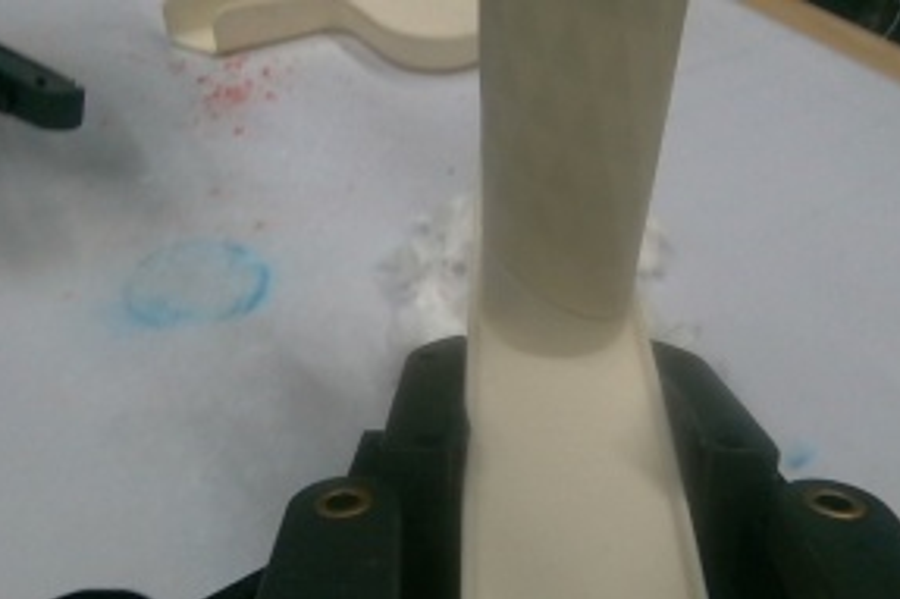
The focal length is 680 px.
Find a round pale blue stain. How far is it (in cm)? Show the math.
Position in the image: (199, 283)
Endpoints: (128, 291), (271, 273)
Span in the image = sqrt((271 - 128)**2 + (291 - 273)**2) = 144 px
Real span ~ 4.8 cm
Distance = focal length * real span / span in the image = 680 * 4.8 / 144 = 22.7 cm
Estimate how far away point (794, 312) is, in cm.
25.4
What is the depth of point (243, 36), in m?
0.341
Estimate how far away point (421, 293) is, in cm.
24.2
